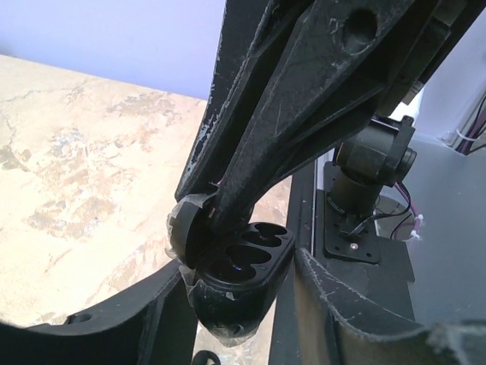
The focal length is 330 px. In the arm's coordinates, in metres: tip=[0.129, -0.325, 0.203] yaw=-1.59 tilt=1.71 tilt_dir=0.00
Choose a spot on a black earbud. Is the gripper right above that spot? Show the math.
Black earbud: at (201, 357)
Where the gripper would land: (248, 256)
Error right in the image ≈ -0.023 m
Error up in the image ≈ 0.040 m (measured in the arm's xy plane; from this camera angle, the point appears below the landing spot)
Image right, in the arm's axes = (cos(yaw), sin(yaw)) = (cos(-1.59), sin(-1.59)) = (-0.019, -1.000)
Image up, in the arm's axes = (-sin(yaw), cos(yaw)) = (1.000, -0.019)
Move = error right × image right + error up × image up = -0.023 × (-0.019, -1.000) + 0.040 × (1.000, -0.019) = (0.040, 0.022) m
Goal = tip + move = (0.129, -0.325) + (0.040, 0.022) = (0.169, -0.303) m
Distance to move = √(0.040² + 0.022²) = 0.046 m
Lined up (within 0.02 m)? 0.046 ≥ 0.02, so no
